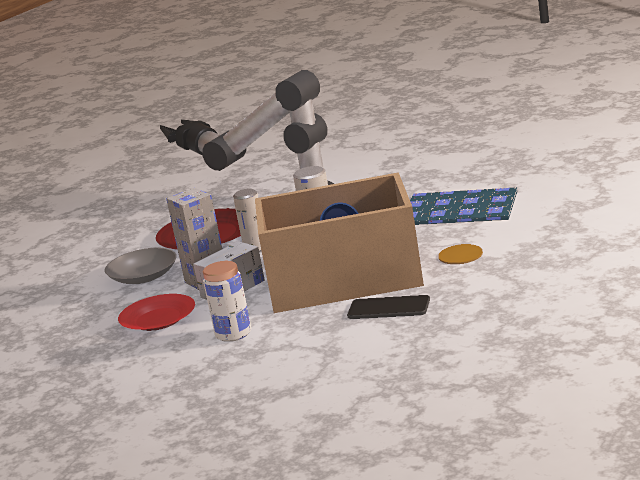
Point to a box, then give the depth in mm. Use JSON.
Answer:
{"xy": [193, 229], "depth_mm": 2816}

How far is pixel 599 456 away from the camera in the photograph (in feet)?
6.755

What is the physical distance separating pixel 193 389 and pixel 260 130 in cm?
87.3

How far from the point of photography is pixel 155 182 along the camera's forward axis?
3.549 metres

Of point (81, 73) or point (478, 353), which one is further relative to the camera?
point (81, 73)

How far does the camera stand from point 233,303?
101.91 inches

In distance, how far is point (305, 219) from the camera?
9.314 ft

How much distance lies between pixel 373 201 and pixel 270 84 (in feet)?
4.799

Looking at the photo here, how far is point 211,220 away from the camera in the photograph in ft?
9.302

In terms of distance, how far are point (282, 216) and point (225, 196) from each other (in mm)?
558

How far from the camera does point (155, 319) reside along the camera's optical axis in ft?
9.058

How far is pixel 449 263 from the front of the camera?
2.783 meters

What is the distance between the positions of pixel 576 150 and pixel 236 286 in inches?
41.86

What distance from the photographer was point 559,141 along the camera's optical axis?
10.949 ft

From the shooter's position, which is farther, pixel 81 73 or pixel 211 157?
pixel 81 73

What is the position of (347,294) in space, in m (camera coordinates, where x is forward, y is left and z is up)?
(2.703, -0.054, -0.107)

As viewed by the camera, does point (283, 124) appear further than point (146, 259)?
Yes

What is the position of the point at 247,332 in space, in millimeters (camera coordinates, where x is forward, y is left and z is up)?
(2625, 138, -176)

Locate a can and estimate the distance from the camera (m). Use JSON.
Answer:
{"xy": [247, 216], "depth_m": 2.967}
